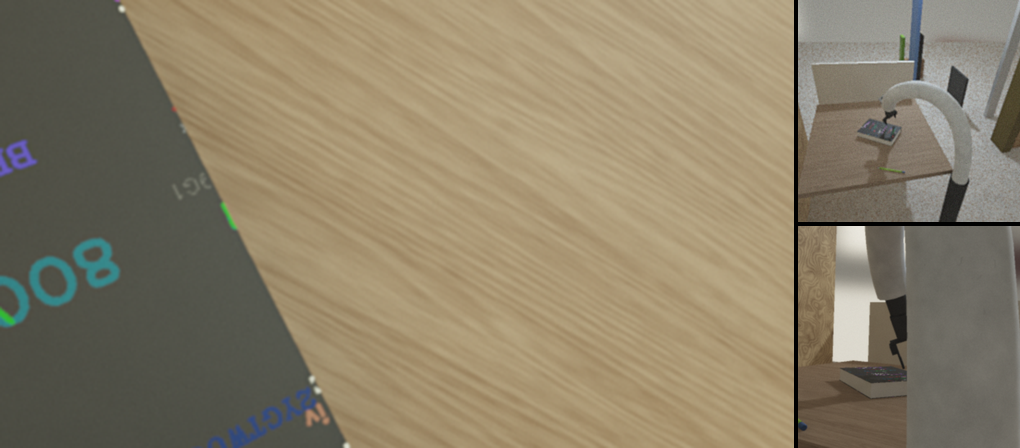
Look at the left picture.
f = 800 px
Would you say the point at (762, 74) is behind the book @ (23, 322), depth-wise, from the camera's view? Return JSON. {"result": true}
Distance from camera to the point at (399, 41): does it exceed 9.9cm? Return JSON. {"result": true}
